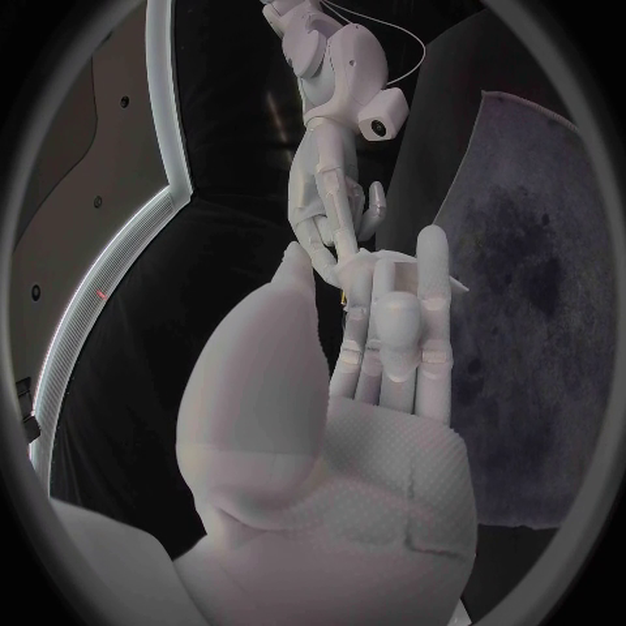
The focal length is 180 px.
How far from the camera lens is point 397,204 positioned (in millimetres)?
454

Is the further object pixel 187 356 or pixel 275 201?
pixel 275 201

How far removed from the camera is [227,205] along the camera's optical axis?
110.9cm

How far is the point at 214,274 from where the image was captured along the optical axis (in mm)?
919

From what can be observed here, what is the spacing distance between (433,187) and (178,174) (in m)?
1.505

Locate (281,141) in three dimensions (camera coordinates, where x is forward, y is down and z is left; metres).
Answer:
(0.889, -0.852, 0.210)

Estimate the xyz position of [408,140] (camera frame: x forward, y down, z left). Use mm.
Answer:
(374, -401, -271)

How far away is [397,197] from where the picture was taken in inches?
18.05

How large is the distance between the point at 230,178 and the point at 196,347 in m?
0.960

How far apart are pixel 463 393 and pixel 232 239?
121.0 centimetres

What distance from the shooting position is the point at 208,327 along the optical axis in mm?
798

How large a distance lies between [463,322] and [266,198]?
130.1 cm

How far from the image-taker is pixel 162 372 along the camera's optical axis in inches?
26.26

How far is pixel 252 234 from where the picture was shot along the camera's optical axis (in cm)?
107.5

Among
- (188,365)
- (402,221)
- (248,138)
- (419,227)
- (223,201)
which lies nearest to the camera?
(419,227)

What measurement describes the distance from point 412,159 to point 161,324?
47.49 inches

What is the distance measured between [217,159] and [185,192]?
0.328m

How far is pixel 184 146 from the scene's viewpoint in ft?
2.742

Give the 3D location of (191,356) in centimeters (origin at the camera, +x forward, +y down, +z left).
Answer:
(72.9, 16.7, 60.2)

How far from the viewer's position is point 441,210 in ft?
0.702

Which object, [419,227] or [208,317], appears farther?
[208,317]

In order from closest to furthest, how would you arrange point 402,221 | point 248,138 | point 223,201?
1. point 402,221
2. point 248,138
3. point 223,201

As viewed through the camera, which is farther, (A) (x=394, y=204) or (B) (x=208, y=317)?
(B) (x=208, y=317)
